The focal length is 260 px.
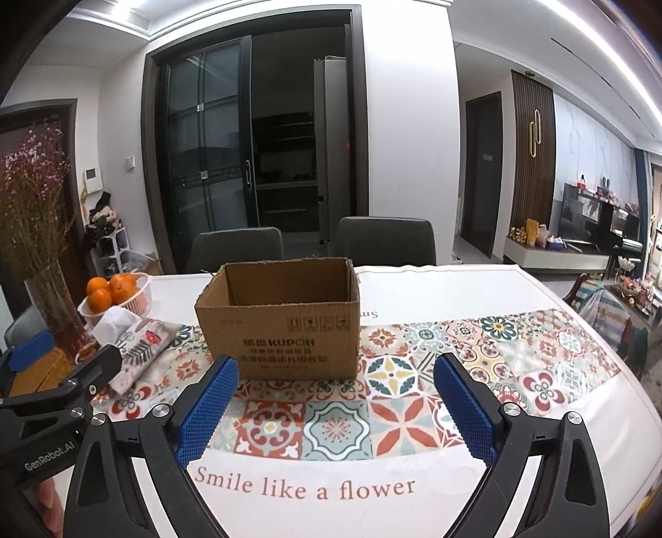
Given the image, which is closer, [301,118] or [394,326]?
[394,326]

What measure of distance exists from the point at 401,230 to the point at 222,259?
66.0cm

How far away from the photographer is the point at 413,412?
12.76 inches

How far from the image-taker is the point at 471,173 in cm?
308.8

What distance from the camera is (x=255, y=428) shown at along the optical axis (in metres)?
0.31

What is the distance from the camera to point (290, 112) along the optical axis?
9.177 feet

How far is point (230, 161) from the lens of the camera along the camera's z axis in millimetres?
1445

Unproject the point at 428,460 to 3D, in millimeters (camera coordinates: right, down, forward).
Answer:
(119, 222, 251)

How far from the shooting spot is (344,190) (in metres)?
1.66

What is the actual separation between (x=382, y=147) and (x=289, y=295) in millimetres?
1236

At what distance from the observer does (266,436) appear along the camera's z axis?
0.29 metres

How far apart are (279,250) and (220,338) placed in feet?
1.72

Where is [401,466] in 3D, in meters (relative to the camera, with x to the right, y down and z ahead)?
(0.083, 0.224, 0.250)

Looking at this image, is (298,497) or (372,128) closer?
(298,497)

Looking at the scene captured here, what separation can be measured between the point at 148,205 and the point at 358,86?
1636mm

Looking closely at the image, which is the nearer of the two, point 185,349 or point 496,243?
point 185,349

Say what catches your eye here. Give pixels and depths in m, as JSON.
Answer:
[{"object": "bench", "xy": [455, 476], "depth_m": 0.222}]

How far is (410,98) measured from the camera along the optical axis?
3.822ft
